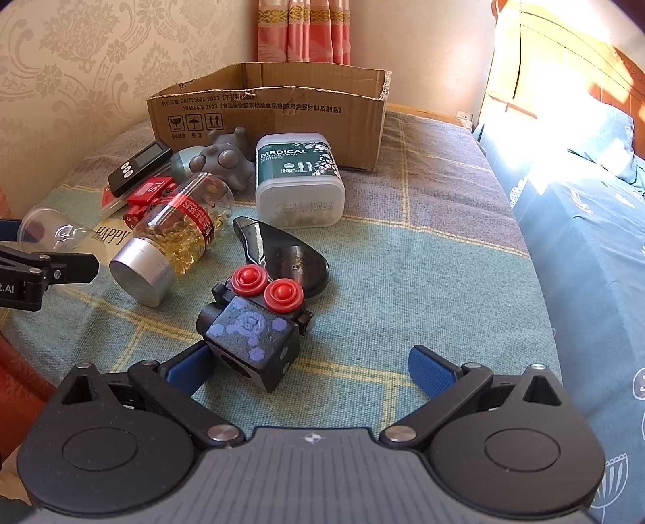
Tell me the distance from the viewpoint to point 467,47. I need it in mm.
972 mm
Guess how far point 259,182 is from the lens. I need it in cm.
20.1 cm
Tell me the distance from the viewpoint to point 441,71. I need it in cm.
111.2 cm
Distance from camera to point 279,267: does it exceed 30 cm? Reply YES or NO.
NO
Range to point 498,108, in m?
0.996 m
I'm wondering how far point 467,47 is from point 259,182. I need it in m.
1.495 m
